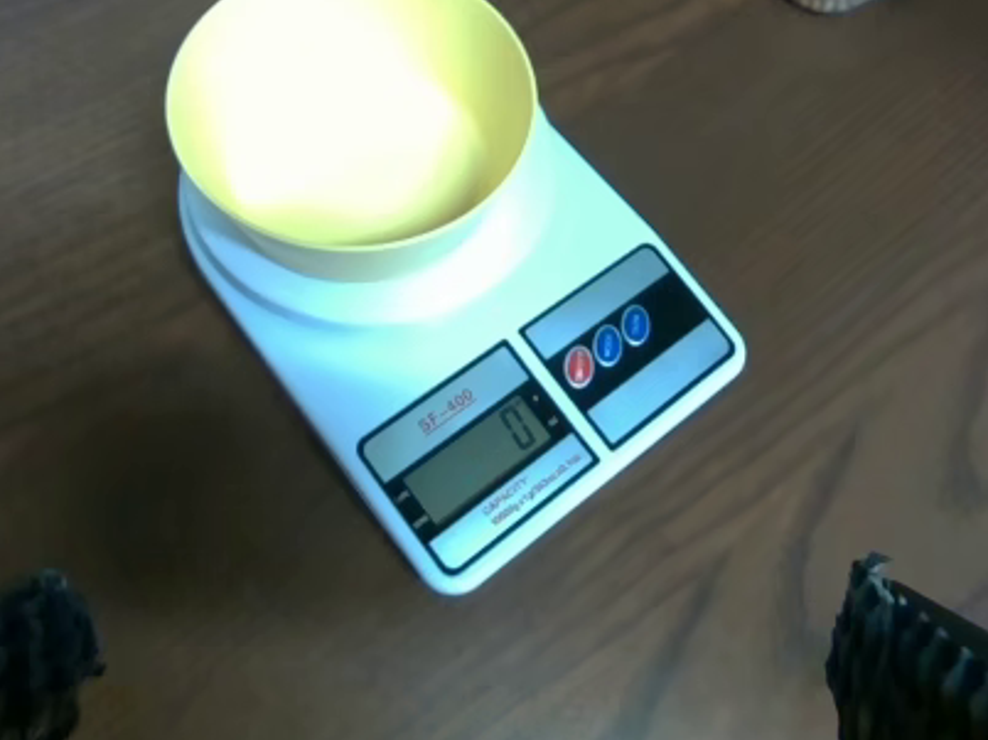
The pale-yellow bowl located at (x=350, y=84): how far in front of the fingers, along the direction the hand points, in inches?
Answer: 9.7
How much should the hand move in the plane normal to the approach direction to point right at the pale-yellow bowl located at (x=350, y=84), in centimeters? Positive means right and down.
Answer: (-4.5, -2.6)
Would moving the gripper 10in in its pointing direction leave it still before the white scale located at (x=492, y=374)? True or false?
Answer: False.
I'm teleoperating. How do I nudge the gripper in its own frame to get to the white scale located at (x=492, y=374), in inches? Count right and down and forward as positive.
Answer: (0.3, 2.5, 7.2)
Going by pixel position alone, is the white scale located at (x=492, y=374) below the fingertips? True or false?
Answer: False.
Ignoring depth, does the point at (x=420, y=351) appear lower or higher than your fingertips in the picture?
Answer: Higher.
